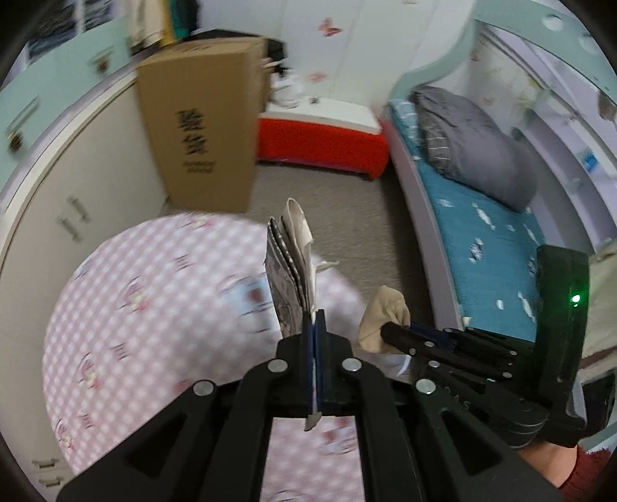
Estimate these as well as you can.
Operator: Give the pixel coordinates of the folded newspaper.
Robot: 290,266
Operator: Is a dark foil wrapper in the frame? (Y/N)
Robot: N
